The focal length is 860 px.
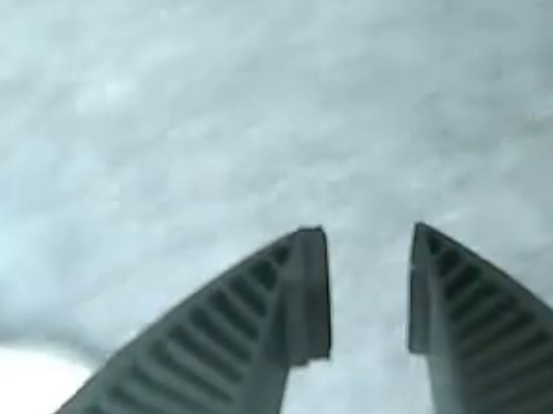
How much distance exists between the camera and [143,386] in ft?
0.329

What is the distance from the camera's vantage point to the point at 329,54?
0.684 feet

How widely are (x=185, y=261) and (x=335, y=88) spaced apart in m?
0.061

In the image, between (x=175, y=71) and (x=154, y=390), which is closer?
(x=154, y=390)

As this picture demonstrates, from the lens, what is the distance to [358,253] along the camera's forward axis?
22.6 cm

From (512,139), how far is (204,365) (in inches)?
5.30

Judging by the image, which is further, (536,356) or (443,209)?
(443,209)

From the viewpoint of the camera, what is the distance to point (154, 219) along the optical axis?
228mm

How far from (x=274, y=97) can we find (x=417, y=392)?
8.9cm

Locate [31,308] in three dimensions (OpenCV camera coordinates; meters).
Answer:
(-0.065, 0.026, 0.244)

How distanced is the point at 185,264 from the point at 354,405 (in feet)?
0.196

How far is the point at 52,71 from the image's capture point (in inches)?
8.47

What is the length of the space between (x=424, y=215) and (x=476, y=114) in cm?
2.9

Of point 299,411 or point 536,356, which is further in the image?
point 299,411

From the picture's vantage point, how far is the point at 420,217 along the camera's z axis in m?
0.222

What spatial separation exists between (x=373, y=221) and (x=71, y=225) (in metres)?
0.078

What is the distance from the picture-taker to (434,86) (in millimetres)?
211

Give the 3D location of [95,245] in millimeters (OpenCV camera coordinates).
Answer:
(-46, 10, 234)

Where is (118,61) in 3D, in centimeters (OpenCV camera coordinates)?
(-3.8, -3.5, 21.2)

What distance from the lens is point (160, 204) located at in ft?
0.742

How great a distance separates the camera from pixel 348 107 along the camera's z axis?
0.701 feet
